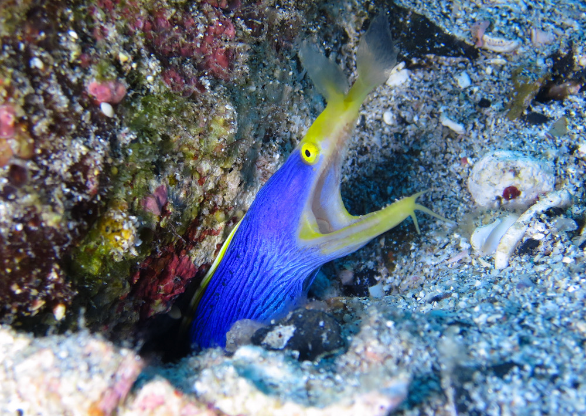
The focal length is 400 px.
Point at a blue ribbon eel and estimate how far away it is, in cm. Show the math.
Location: (300, 207)
Edges: (222, 345), (387, 22)
Span in the image = sqrt((387 - 222)^2 + (345 - 22)^2) = 363 px
Real span ≈ 9.9 cm
Depth = focal length * real span / span in the image = 400 * 9.9 / 363 = 10.9 cm
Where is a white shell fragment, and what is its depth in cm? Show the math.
Location: (509, 176)
Edges: (468, 181), (554, 176)
Span in the image = sqrt((554 - 468)^2 + (181 - 176)^2) = 86 px
Real span ≈ 2.7 cm
Depth = focal length * real span / span in the image = 400 * 2.7 / 86 = 12.6 cm
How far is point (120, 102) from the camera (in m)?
0.087
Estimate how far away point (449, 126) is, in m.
0.148
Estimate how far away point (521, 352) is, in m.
0.074
